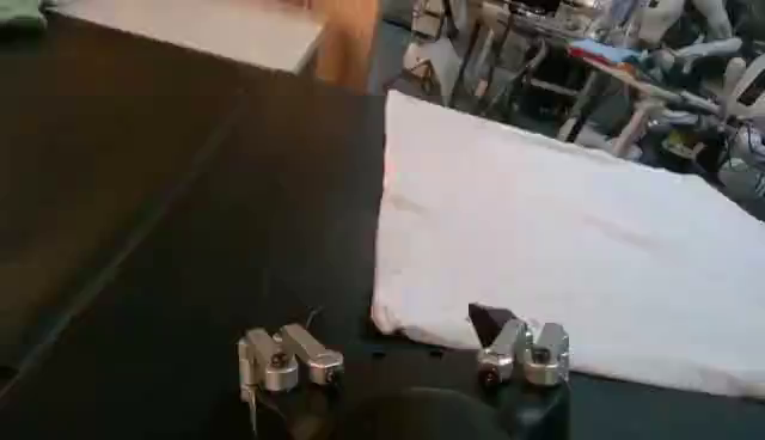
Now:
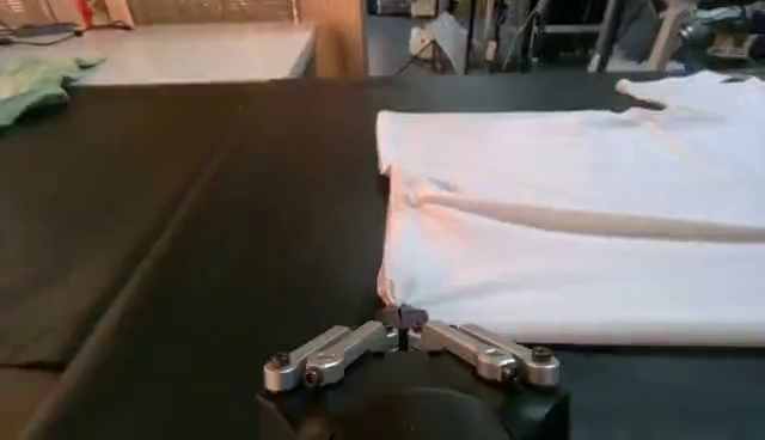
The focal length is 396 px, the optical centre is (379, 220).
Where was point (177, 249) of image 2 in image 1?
[152, 239]
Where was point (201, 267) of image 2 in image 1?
[176, 267]
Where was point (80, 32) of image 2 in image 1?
out of view
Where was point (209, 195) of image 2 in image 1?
[194, 184]
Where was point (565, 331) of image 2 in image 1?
hidden
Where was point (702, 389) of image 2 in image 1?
out of view
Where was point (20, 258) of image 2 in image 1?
out of view
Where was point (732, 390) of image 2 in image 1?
out of view
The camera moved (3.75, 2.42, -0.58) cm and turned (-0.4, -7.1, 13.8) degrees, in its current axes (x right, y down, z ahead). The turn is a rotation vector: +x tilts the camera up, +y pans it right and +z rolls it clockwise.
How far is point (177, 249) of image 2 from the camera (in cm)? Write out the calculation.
In image 1: (152, 239)
Lens distortion: small
Corrected for the turn = (152, 239) rotated by (0.4, 7.1, -13.8) degrees = (223, 280)
Parallax in x = 223 - 177 = 46 px
Pixels from centre = 223 - 379 = -156 px
Depth = (focal length * move right - pixels from centre * move ahead) / parallax = (396 * 3.75 - (-156) * (-0.58)) / 46 = (1485 - 90.48) / 46 = 1394.52 / 46 = 30.3 cm
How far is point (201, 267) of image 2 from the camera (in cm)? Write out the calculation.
In image 1: (176, 267)
Lens distortion: small
Corrected for the turn = (176, 267) rotated by (0.4, 7.1, -13.8) degrees = (250, 301)
Parallax in x = 250 - 201 = 49 px
Pixels from centre = 250 - 379 = -129 px
Depth = (focal length * move right - pixels from centre * move ahead) / parallax = (396 * 3.75 - (-129) * (-0.58)) / 49 = (1485 - 74.82) / 49 = 1410.18 / 49 = 28.8 cm
